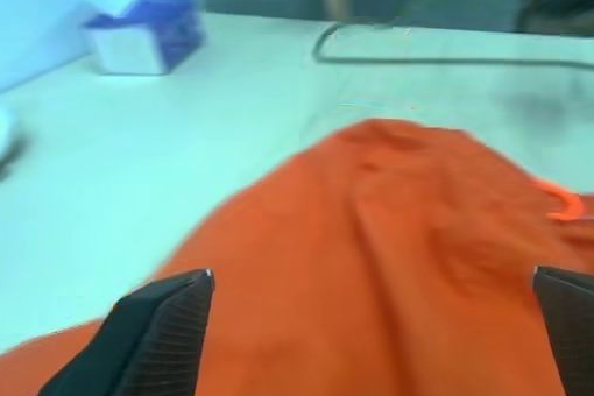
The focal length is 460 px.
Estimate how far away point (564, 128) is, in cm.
40.4
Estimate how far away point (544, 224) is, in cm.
26.5
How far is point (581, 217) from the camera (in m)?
0.299
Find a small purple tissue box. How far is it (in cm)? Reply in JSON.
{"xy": [148, 41], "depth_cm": 56.1}
